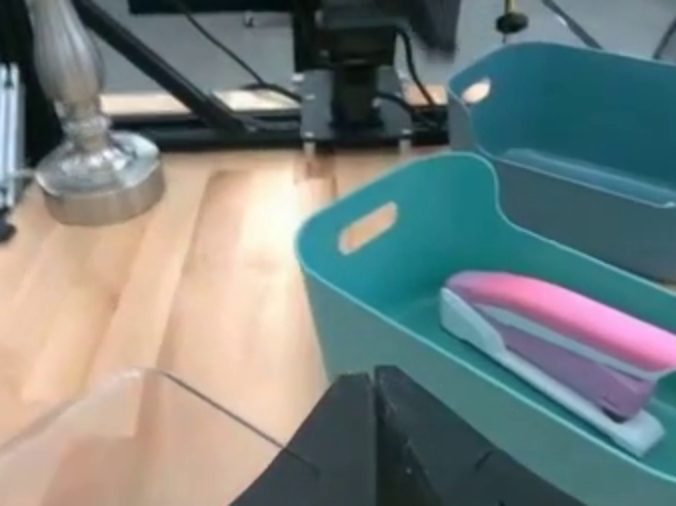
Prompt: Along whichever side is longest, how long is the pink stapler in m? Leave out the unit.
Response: 0.153

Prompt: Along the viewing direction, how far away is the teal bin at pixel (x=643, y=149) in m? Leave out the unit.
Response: 0.631

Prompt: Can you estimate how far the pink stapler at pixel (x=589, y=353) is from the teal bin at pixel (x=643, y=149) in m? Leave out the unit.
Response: 0.337

